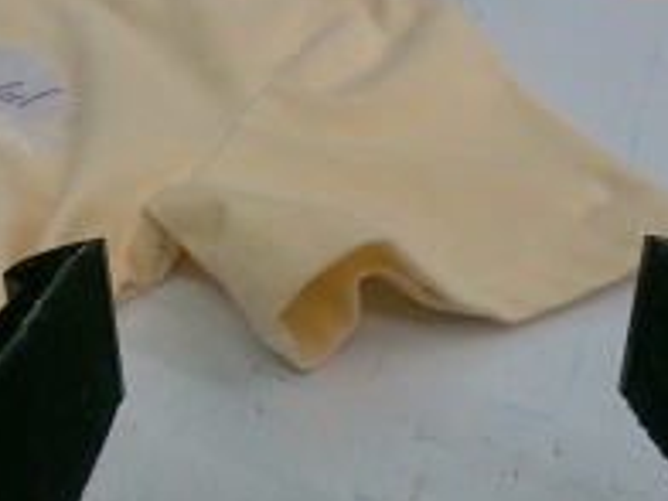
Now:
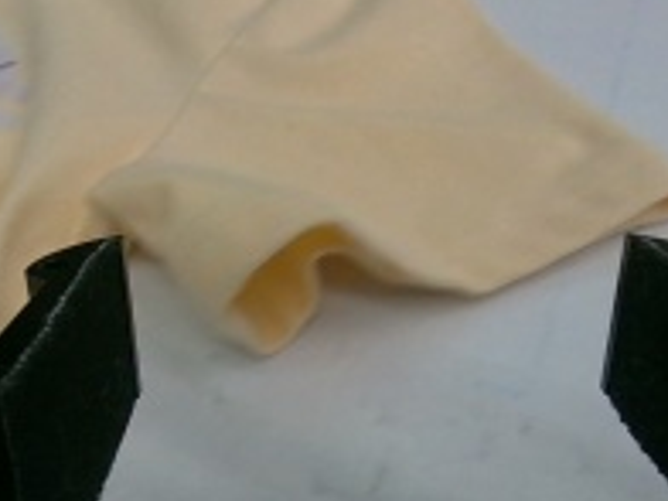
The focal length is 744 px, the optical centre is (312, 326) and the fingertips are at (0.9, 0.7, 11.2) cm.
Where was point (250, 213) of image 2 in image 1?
[305, 228]
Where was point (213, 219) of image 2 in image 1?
[268, 233]
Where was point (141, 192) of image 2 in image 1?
[194, 208]
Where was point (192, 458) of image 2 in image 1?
[235, 463]
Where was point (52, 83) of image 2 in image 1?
[99, 109]
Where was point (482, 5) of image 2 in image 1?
[505, 63]
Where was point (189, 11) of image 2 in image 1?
[230, 52]
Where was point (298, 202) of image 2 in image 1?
[347, 222]
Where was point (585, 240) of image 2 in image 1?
[612, 277]
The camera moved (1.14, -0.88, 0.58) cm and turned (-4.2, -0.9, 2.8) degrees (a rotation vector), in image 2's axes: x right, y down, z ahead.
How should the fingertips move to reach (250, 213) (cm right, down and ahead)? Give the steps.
Same point in image 1: (305, 228)
Lens distortion: small
With the camera's turn undone = (305, 228) rotated by (4.2, 0.9, -2.8) degrees = (310, 172)
Parallax in x = 310 - 250 = 60 px
Pixels from centre = 310 - 312 = -2 px
Depth = (focal length * move right - pixels from centre * move ahead) / parallax = (744 * 1.14 - (-2) * 0.58) / 60 = (848.16 - (-1.16)) / 60 = 849.32 / 60 = 14.2 cm
Right of the camera = (x - centre x) * depth / focal length = (250 - 312) * 14.2 / 744 = -1.2 cm
Down from the camera = (y - centre y) * depth / focal length = (213 - 326) * 14.2 / 744 = -2.2 cm
From the fingertips = (right, down, depth) - fingertips = (-1.2, -2.2, 14.2) - (0.9, 0.7, 11.2) = (-2.1, -2.9, 3.0) cm
Between the fingers? no
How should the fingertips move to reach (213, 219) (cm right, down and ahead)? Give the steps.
Same point in image 1: (268, 233)
Lens distortion: small
With the camera's turn undone = (268, 233) rotated by (4.2, 0.9, -2.8) degrees = (273, 179)
Parallax in x = 273 - 213 = 60 px
Pixels from centre = 273 - 312 = -39 px
Depth = (focal length * move right - pixels from centre * move ahead) / parallax = (744 * 1.14 - (-39) * 0.58) / 60 = (848.16 - (-22.62)) / 60 = 870.78 / 60 = 14.5 cm
Right of the camera = (x - centre x) * depth / focal length = (213 - 312) * 14.5 / 744 = -1.9 cm
Down from the camera = (y - centre y) * depth / focal length = (219 - 326) * 14.5 / 744 = -2.1 cm
From the fingertips = (right, down, depth) - fingertips = (-1.9, -2.1, 14.5) - (0.9, 0.7, 11.2) = (-2.8, -2.8, 3.3) cm
Between the fingers? no
